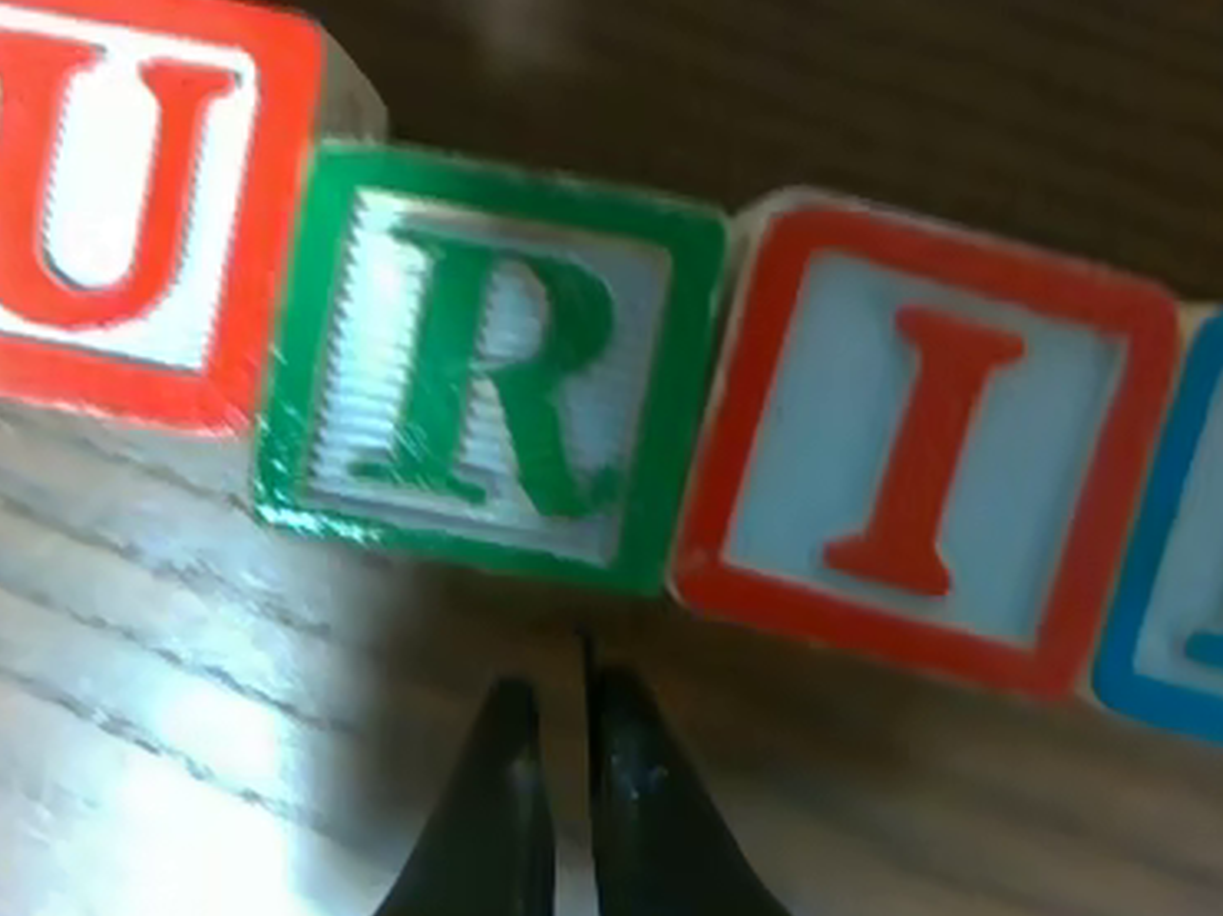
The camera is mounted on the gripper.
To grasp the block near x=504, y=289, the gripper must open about 29 mm.
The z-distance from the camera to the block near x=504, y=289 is 74 mm.
